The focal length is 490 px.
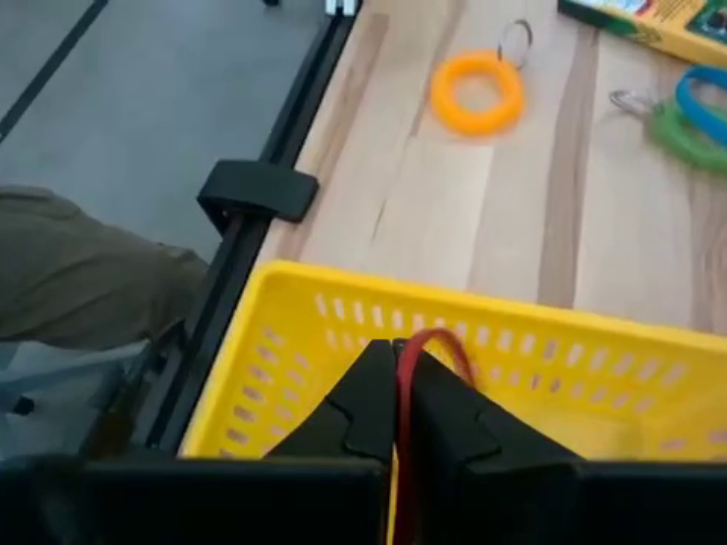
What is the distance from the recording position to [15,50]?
1772 millimetres

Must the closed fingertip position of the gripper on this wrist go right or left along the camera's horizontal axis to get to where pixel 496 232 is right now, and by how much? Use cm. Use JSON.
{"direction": "right", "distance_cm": 5.3}

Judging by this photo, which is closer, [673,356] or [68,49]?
[673,356]

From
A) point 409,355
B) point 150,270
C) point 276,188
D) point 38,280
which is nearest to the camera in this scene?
point 409,355

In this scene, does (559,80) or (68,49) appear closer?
(559,80)

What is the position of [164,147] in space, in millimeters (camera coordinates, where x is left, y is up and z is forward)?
(591, 370, 1431)

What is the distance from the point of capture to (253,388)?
0.533ft

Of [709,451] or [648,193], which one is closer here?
[709,451]

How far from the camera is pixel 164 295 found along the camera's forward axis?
615 mm

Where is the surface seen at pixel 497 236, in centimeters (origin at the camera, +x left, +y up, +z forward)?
(-6.0, 1.6, 22.3)

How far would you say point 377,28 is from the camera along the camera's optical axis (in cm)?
30.0

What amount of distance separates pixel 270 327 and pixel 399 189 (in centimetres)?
10.7

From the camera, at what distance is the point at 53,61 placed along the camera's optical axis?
1.712 metres

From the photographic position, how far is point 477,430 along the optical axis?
0.065 meters

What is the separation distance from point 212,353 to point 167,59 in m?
1.703

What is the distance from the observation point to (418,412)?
79 millimetres

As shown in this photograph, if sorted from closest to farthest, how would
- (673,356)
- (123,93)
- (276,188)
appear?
(673,356) < (276,188) < (123,93)

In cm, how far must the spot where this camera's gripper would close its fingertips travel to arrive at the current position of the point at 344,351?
8.9

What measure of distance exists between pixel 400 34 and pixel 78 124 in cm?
158.6

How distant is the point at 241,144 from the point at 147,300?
892 millimetres

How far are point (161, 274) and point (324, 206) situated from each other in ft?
1.456

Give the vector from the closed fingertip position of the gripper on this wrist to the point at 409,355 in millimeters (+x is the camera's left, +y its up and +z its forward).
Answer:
(-3, 3, -15)

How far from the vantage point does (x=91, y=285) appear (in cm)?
56.6

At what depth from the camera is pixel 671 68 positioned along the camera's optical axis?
0.254 m

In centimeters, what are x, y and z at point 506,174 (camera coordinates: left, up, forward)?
(-6.8, 4.7, 23.8)

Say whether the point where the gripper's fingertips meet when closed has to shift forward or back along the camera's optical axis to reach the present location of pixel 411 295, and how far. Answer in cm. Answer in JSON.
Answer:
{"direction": "forward", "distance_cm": 4.5}

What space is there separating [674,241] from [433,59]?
6.19 inches
